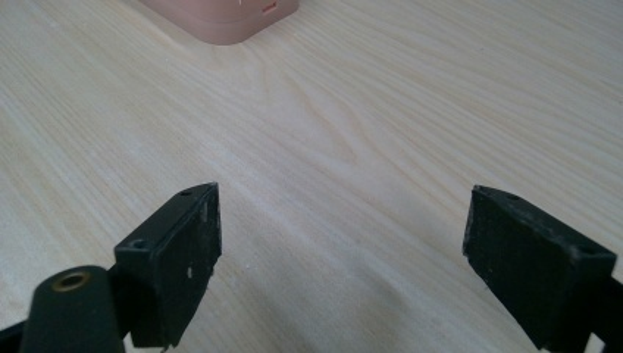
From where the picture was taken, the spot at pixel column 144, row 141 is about 0.146m away.
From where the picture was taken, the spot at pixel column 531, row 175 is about 0.158m away.
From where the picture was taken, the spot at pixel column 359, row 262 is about 0.126m away.
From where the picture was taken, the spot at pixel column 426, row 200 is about 0.144m away.
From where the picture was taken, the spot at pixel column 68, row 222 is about 0.123m away.
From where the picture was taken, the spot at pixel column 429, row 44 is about 0.209m away.
